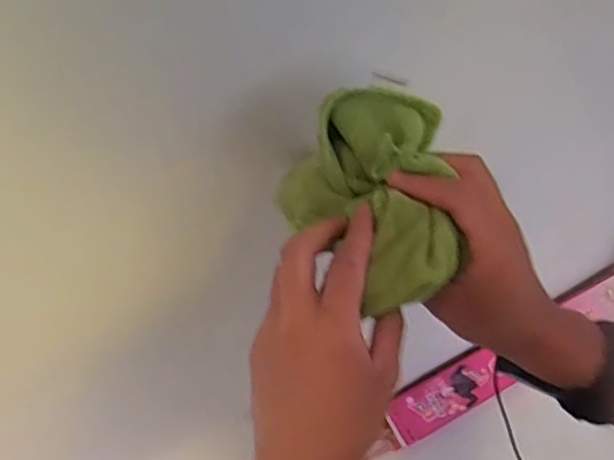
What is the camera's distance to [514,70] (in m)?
0.927

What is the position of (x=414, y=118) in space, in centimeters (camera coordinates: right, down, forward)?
(6.9, -7.1, 38.3)

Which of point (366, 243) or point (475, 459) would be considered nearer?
point (366, 243)

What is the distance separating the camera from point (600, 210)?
3.179 feet

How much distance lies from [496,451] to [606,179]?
467 millimetres

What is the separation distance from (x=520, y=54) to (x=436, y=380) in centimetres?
53.8

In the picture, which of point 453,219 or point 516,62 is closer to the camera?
point 453,219

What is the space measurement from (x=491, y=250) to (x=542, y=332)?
0.070m

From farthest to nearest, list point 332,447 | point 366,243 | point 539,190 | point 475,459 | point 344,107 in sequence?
point 539,190 → point 475,459 → point 344,107 → point 366,243 → point 332,447

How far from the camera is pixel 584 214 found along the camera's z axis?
977mm

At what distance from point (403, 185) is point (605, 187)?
2.430 feet

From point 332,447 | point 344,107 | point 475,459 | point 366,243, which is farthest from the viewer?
point 475,459

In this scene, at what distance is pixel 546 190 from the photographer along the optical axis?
0.982m

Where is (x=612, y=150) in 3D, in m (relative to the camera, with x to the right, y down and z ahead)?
(0.476, -0.125, 0.907)

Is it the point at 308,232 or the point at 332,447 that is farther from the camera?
the point at 308,232

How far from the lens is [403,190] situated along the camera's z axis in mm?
342

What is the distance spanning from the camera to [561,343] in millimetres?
362

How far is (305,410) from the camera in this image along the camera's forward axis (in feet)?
0.972

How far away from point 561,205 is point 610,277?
0.569 ft

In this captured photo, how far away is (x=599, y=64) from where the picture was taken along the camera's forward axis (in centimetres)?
84.8

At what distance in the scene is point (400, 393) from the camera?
961mm

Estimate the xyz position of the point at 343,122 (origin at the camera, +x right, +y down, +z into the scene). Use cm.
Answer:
(2.3, -6.4, 36.0)

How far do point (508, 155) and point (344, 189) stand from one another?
0.708 metres
